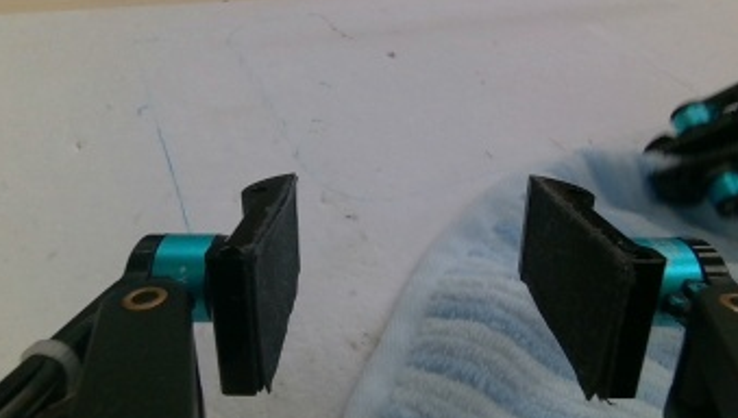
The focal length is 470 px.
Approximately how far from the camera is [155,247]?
7.8 cm

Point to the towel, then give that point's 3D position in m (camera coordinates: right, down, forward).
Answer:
(493, 375), at (0.040, 0.053, 0.154)

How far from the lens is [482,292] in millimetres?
176

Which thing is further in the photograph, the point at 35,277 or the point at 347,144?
the point at 347,144

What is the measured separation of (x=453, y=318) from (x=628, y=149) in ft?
0.53

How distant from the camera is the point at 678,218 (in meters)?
0.22

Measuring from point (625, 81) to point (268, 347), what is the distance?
1.060 feet

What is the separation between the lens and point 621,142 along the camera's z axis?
0.858ft

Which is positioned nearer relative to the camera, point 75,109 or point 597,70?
point 75,109

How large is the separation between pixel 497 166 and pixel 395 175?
0.05 m

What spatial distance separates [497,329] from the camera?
166 mm

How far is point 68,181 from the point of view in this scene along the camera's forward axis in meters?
0.19

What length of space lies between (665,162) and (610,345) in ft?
0.57

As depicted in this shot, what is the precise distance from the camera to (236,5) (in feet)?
1.04

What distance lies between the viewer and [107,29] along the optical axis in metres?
0.27

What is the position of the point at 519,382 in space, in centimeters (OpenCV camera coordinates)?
(4.8, 5.5, 15.4)

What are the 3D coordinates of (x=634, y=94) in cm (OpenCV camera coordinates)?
(17.3, -7.4, 30.4)

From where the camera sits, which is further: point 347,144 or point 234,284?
point 347,144
